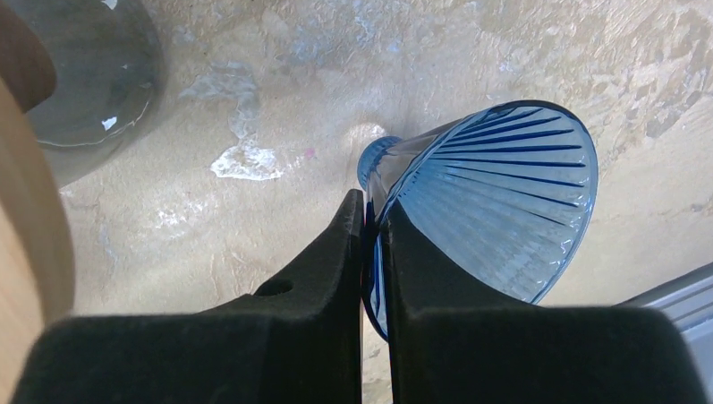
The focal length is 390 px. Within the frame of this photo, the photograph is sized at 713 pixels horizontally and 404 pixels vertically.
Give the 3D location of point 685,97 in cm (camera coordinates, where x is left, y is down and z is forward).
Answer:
(-20.7, -6.6, 23.7)

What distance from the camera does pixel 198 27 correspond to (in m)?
0.167

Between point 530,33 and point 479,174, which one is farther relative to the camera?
point 530,33

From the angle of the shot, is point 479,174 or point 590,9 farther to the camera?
point 590,9

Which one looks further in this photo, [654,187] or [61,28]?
[654,187]

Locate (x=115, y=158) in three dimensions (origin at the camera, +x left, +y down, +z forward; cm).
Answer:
(11.1, -2.0, 18.2)

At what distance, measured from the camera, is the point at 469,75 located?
201 mm

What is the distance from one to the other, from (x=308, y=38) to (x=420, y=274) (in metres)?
0.139

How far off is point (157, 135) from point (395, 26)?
122mm

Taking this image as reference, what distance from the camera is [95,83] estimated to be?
0.540 ft

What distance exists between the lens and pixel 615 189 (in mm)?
261

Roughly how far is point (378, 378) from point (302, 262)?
23.9cm

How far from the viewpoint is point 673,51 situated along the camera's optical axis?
0.724 feet

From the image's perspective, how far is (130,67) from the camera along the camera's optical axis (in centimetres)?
16.6

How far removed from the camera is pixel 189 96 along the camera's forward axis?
17.7cm

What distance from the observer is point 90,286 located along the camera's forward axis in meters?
0.206

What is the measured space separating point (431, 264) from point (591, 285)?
0.967 ft
